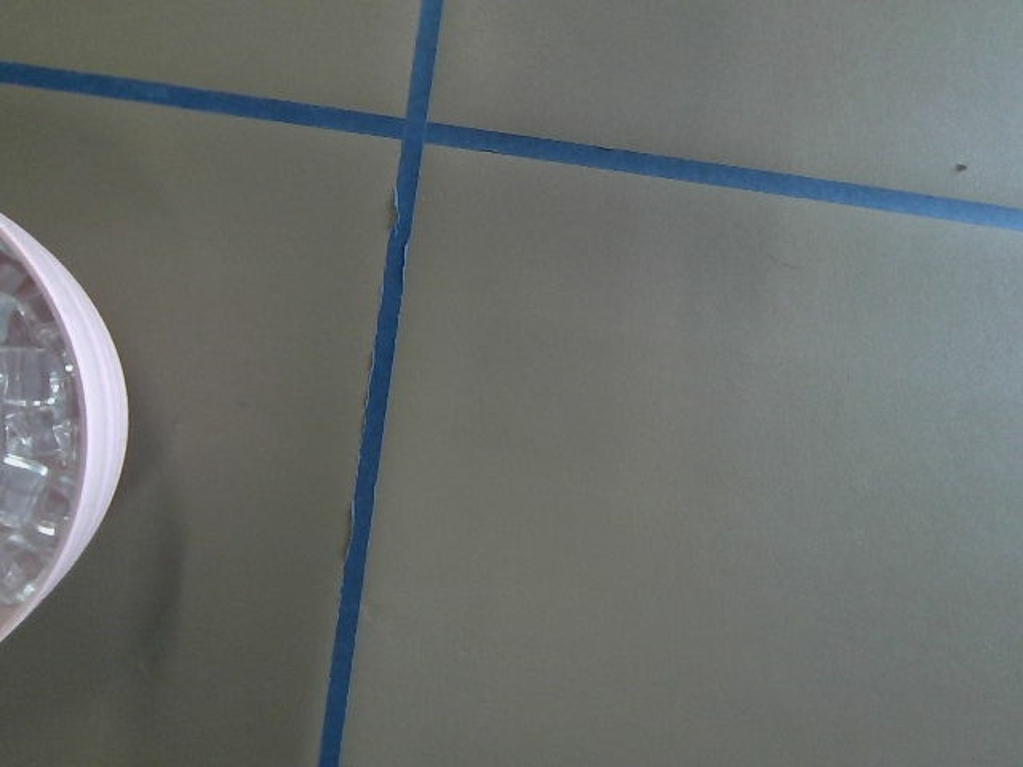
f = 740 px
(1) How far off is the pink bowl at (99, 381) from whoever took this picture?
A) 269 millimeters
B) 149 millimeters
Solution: A
